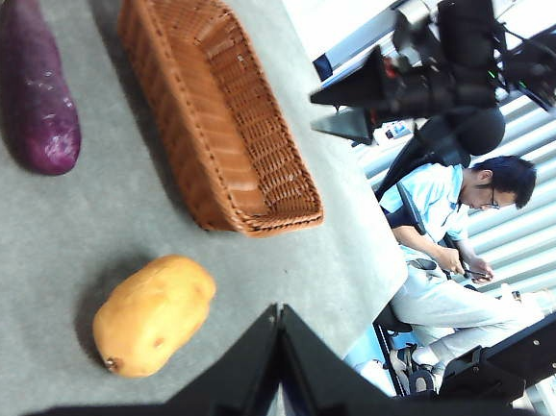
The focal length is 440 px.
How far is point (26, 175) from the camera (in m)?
0.286
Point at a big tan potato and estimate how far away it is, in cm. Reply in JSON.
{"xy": [151, 312], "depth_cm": 25.7}
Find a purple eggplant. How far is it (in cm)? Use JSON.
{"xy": [36, 92], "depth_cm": 27.9}
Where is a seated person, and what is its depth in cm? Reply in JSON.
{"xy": [429, 196], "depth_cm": 179.8}
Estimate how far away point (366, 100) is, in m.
0.413
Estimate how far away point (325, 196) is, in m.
0.713
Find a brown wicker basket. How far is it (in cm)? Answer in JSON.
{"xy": [219, 115], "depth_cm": 52.0}
